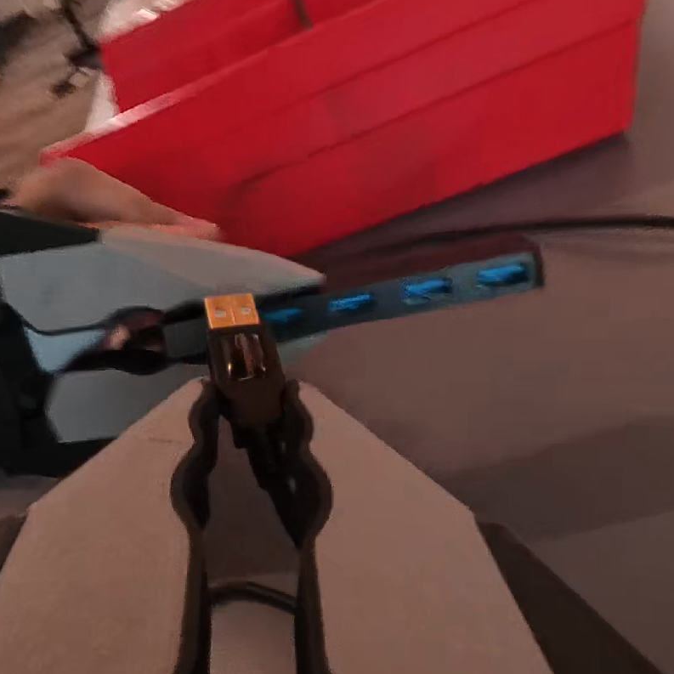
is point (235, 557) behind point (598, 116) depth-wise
no
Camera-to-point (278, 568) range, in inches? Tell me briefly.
The camera is separated from point (278, 568) by 9.0 in.
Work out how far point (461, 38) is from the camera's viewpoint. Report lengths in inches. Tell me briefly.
The camera's distance to point (461, 38) comes out to 13.1 in.
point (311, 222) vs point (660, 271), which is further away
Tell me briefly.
For point (311, 222) versus point (660, 271), the deeper object is point (311, 222).
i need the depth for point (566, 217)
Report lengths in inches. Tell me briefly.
The camera sees point (566, 217) at a depth of 13.5 in.
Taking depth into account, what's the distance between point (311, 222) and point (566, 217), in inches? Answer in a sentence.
In the real scene, point (311, 222) and point (566, 217) are separated by 4.8 in, point to point.
